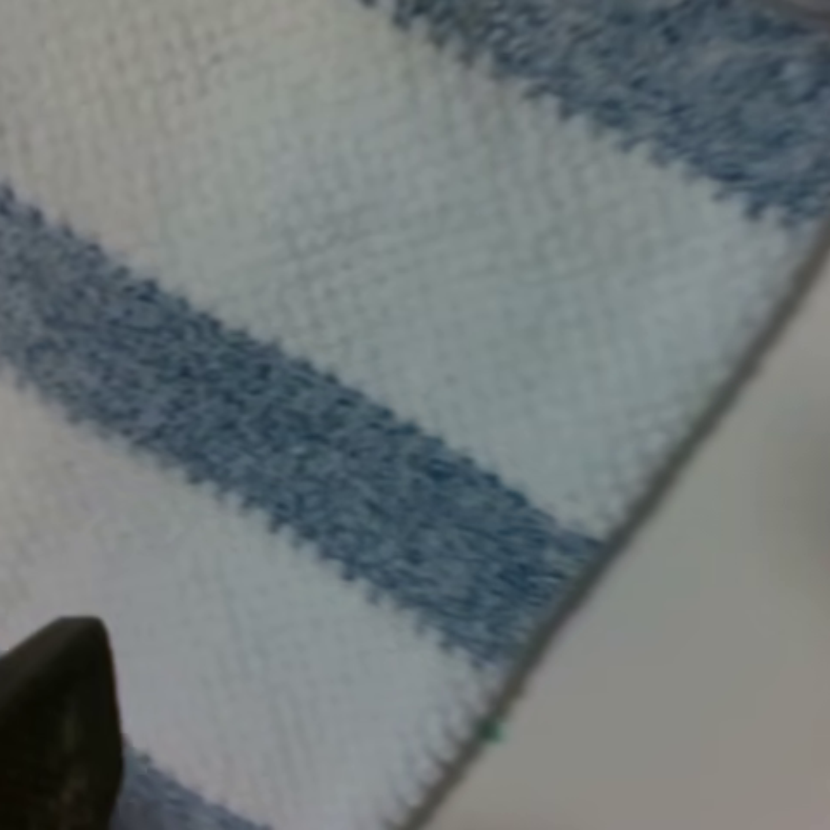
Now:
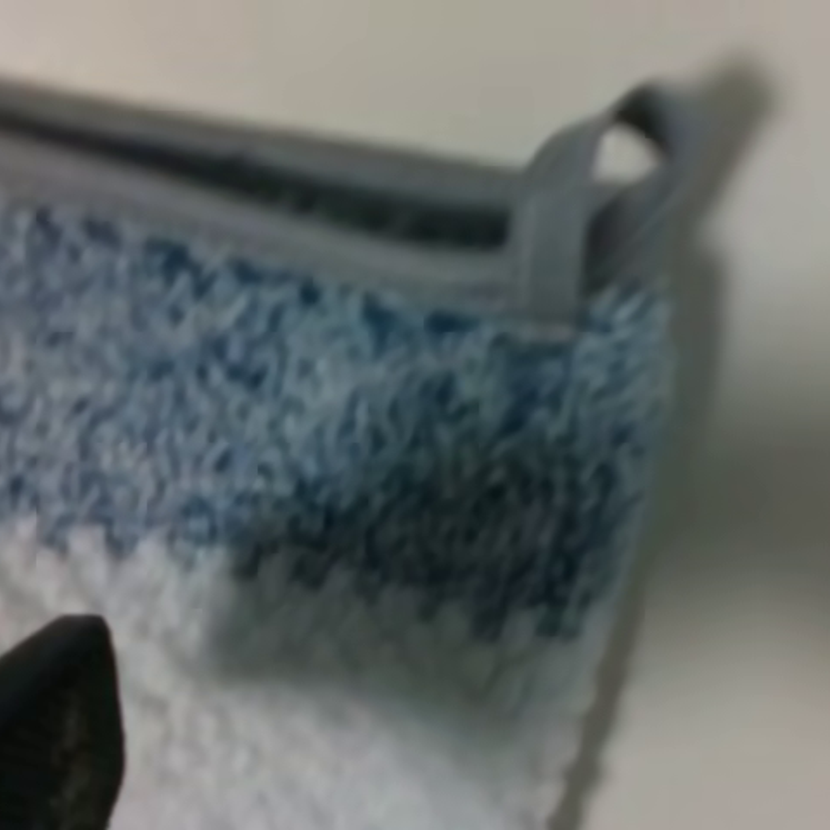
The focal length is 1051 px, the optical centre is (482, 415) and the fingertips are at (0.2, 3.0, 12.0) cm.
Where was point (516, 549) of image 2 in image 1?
[783, 170]
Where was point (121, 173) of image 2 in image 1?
out of view
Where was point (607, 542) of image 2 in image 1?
out of view
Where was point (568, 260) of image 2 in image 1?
out of view
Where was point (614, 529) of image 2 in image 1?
out of view
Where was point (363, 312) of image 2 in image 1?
[752, 13]
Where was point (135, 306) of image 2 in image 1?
out of view
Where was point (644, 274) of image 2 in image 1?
out of view
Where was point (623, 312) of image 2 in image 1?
out of view
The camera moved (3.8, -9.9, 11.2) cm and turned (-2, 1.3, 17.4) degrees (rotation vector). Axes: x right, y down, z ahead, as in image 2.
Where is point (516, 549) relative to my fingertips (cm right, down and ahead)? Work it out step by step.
Match in image 1: (783, 170)
Lens distortion: small
With the camera's turn undone = (783, 170) rotated by (2, -1.3, -17.4) degrees = (668, 57)
Disparity in y = 57 - 549 = -492 px
Pixels from centre = 57 - 415 = -358 px
Depth = (focal length * move down - pixels from centre * move ahead) / disparity = (1051 * (-9.9) - (-358) * 11.2) / (-492) = (-10404.9 - (-4009.6)) / (-492) = -6395.3 / (-492) = 13.0 cm
Right of the camera = (x - centre x) * depth / focal length = (516 - 482) * 13.0 / 1051 = 0.4 cm
Down from the camera = (y - centre y) * depth / focal length = (549 - 415) * 13.0 / 1051 = 1.7 cm
Offset = (right, down, depth) - fingertips = (0.4, 1.7, 13.0) - (0.2, 3.0, 12.0) = (0.2, -1.3, 1.0) cm
Between the fingers? maybe
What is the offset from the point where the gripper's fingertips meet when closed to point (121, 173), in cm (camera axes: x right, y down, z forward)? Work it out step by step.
Match in image 1: out of view, so can't triangulate
Depth by eye ≈ 12.4 cm
Right of the camera = (x - centre x) * depth / focal length = (121 - 482) * 12.4 / 1051 = -4.3 cm
Down from the camera = (y - centre y) * depth / focal length = (173 - 415) * 12.4 / 1051 = -2.9 cm
Offset = (right, down, depth) - fingertips = (-4.3, -2.9, 12.4) - (0.2, 3.0, 12.0) = (-4.5, -5.9, 0.4) cm
Between the fingers? no
